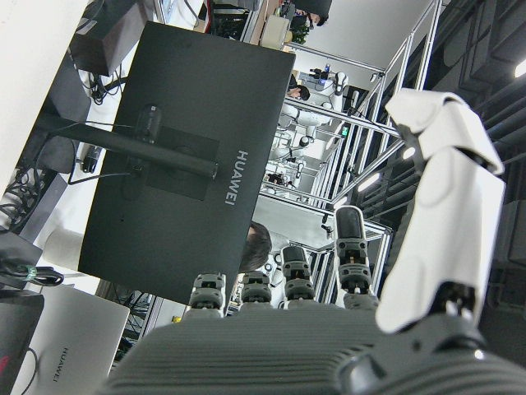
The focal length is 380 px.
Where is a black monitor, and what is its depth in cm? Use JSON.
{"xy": [165, 225], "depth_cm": 74.6}
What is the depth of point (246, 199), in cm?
73.9
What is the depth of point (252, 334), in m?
0.102
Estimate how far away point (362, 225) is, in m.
0.222
